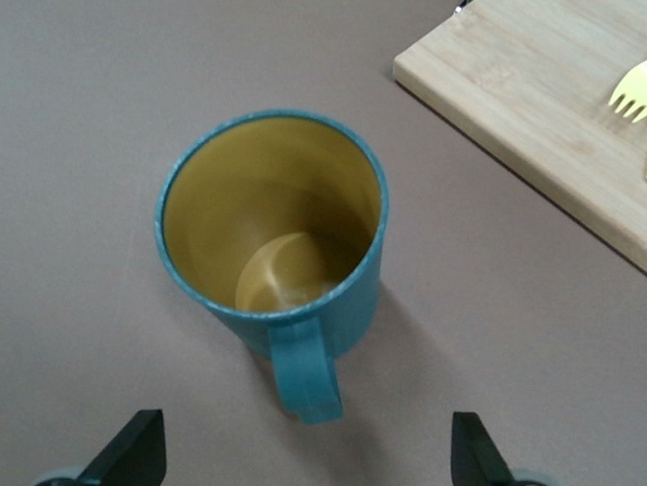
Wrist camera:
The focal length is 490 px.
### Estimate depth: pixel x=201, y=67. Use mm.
around 339 millimetres

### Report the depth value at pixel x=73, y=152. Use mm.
around 316 millimetres

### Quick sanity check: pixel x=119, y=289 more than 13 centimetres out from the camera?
yes

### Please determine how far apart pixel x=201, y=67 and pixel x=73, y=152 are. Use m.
around 0.100 metres

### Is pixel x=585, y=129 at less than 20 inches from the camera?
yes

